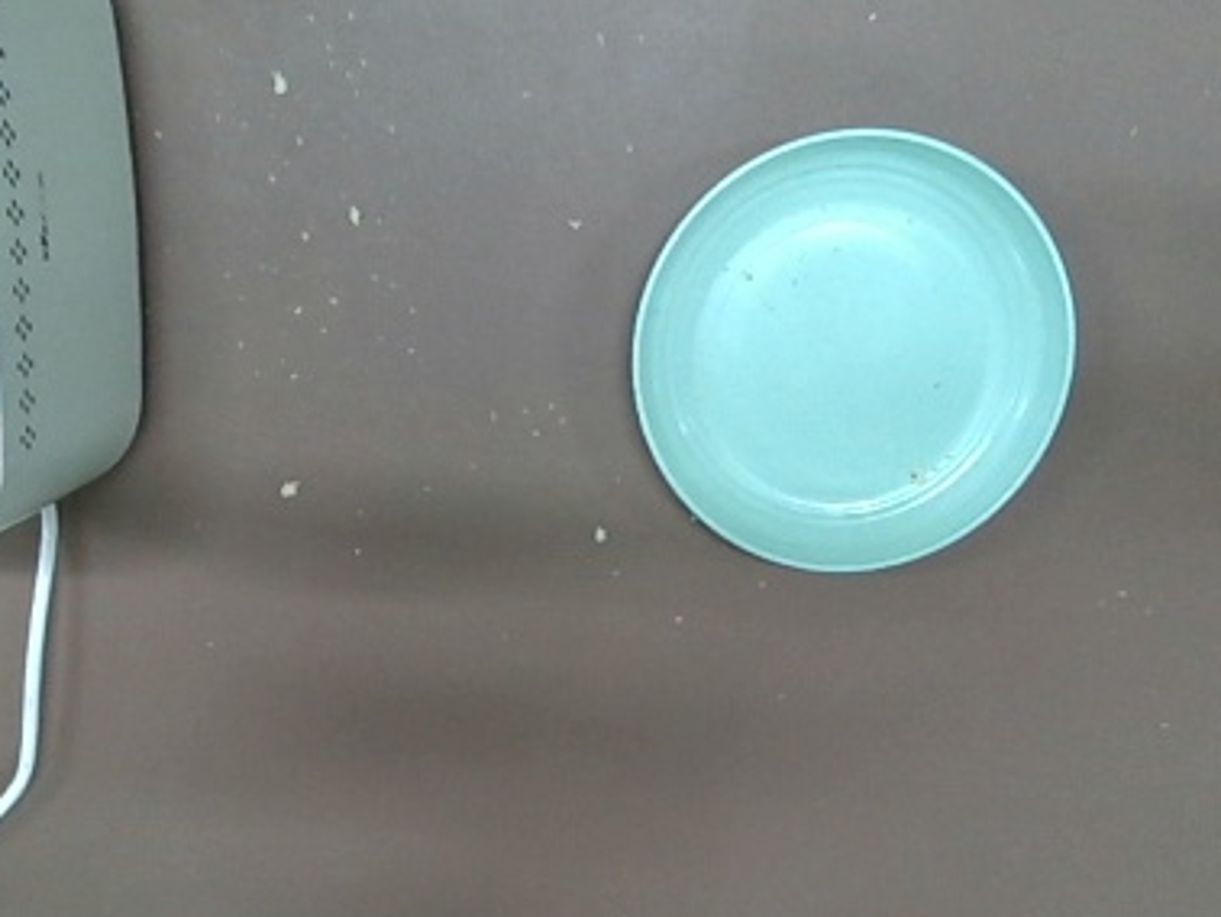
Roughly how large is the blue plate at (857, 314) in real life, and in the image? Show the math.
Physical size ~ 19.7 cm
Edges: (634, 350), (1074, 350)
Size in the image = 1074 - 634 = 440 px
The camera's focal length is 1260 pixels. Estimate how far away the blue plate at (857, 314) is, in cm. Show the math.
Depth = focal length * physical size / size in the image = 1260 * 19.7 / 440 = 56.4 cm
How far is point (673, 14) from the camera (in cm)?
54.4
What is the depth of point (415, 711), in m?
0.632
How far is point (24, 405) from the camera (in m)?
0.444
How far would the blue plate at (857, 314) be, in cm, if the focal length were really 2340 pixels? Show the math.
Depth = focal length * physical size / size in the image = 2340 * 19.7 / 440 = 104.8 cm
